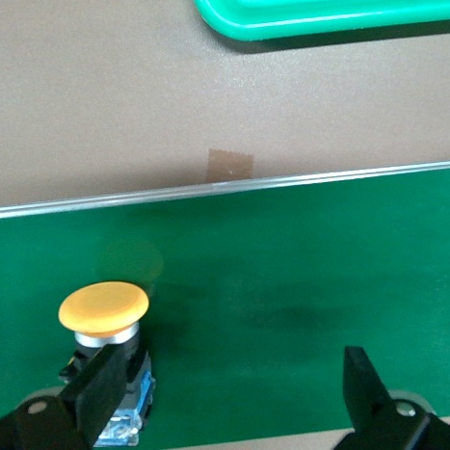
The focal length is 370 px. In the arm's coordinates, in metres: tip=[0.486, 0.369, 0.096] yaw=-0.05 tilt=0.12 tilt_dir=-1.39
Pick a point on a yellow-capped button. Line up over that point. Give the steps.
Yellow-capped button: at (98, 310)
Spot straight below the gripper: (239, 318)
Offset right in the picture ≈ -0.064 m
Offset up in the picture ≈ 0.017 m
Picture right, in the arm's axes = (cos(yaw), sin(yaw)) = (cos(-0.05), sin(-0.05)) = (0.999, -0.050)
Picture up, in the arm's axes = (-sin(yaw), cos(yaw)) = (0.050, 0.999)
Move = offset right × picture right + offset up × picture up = -0.064 × (0.999, -0.050) + 0.017 × (0.050, 0.999) = (-0.063, 0.020) m
Target = tip + move = (0.486, 0.369) + (-0.063, 0.020) = (0.423, 0.389) m
Length of the move = √((-0.063)² + 0.020²) = 0.066 m
Lined up before the move (within 0.02 m)? 0.066 ≥ 0.02, so no
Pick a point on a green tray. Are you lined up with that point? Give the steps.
Green tray: at (246, 13)
Spot straight below the gripper: (239, 318)
Offset right in the picture ≈ 0.007 m
Offset up in the picture ≈ 0.161 m
Picture right, in the arm's axes = (cos(yaw), sin(yaw)) = (cos(-0.05), sin(-0.05)) = (0.999, -0.050)
Picture up, in the arm's axes = (-sin(yaw), cos(yaw)) = (0.050, 0.999)
Move = offset right × picture right + offset up × picture up = 0.007 × (0.999, -0.050) + 0.161 × (0.050, 0.999) = (0.015, 0.160) m
Target = tip + move = (0.486, 0.369) + (0.015, 0.160) = (0.501, 0.529) m
Length of the move = √(0.015² + 0.160²) = 0.161 m
Lined up (within 0.02 m)? 0.161 ≥ 0.02, so no
